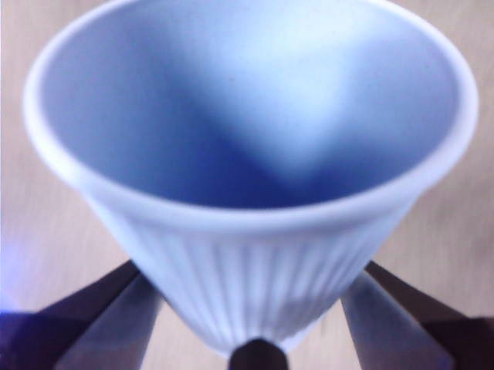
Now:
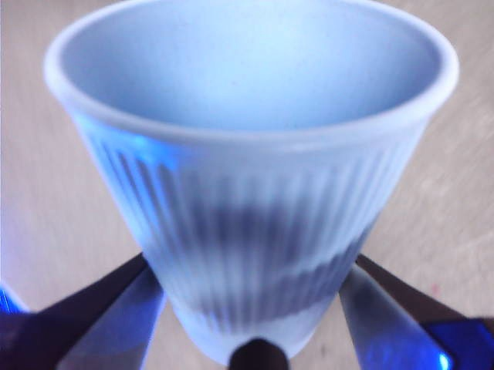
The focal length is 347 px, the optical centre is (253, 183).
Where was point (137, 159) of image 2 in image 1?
moved
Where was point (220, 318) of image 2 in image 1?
moved
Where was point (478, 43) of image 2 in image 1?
out of view
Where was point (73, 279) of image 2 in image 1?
[28, 277]
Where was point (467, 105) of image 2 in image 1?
out of view
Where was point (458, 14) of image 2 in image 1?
out of view
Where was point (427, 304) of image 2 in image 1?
on the gripper
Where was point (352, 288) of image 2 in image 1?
on the gripper
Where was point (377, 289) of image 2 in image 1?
on the gripper
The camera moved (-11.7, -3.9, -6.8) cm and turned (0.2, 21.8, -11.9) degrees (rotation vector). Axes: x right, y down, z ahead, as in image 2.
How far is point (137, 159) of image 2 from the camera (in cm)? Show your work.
Match in image 1: it moved, so can't triangulate
Depth ~ 5.1 cm
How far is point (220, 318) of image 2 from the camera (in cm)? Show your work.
Match in image 1: it moved, so can't triangulate
Depth ~ 8.8 cm
